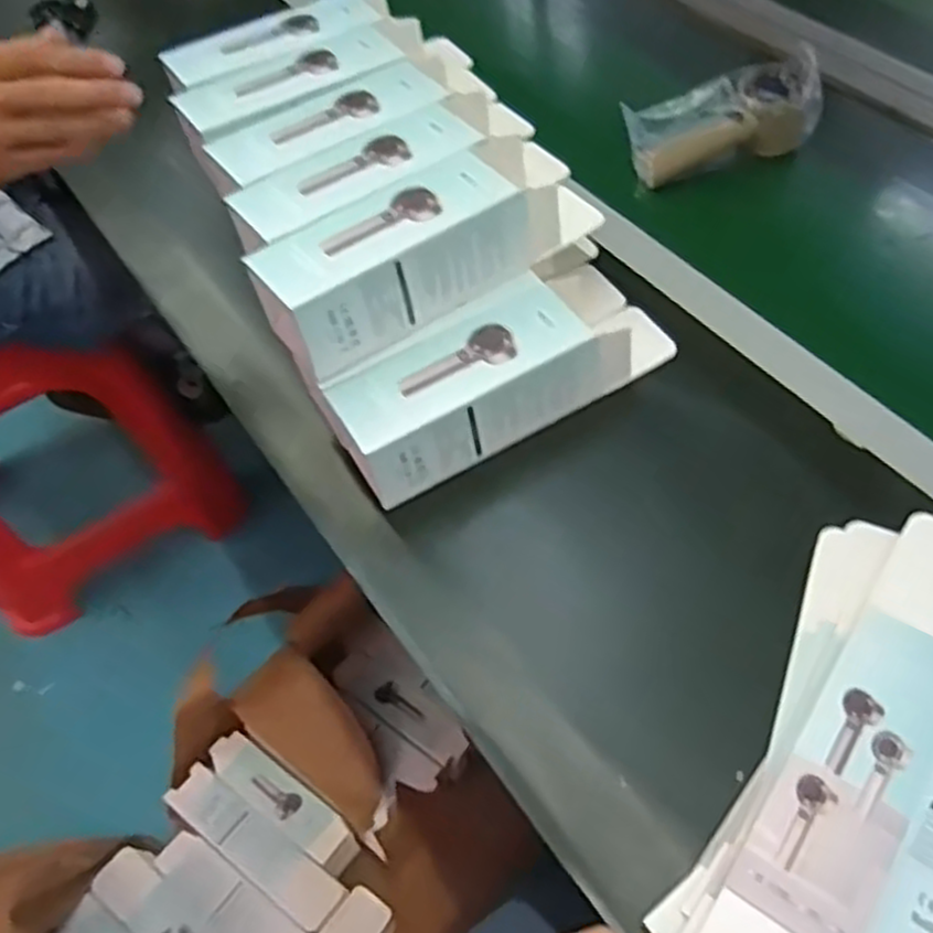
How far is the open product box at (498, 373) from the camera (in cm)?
53.2
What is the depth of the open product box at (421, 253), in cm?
51.3
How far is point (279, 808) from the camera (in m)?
1.028
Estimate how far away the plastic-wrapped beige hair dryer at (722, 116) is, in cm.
70.3
